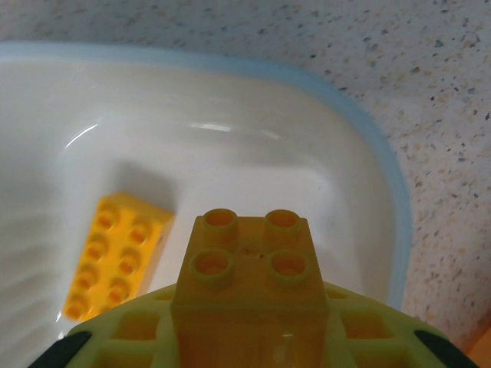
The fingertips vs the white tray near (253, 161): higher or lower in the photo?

In the photo, the fingertips appear lower than the white tray near (253, 161).

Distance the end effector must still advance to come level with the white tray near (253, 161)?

The white tray near (253, 161) is 68 mm ahead.

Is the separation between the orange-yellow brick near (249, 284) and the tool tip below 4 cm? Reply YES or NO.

YES

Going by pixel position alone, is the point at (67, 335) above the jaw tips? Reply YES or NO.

NO.

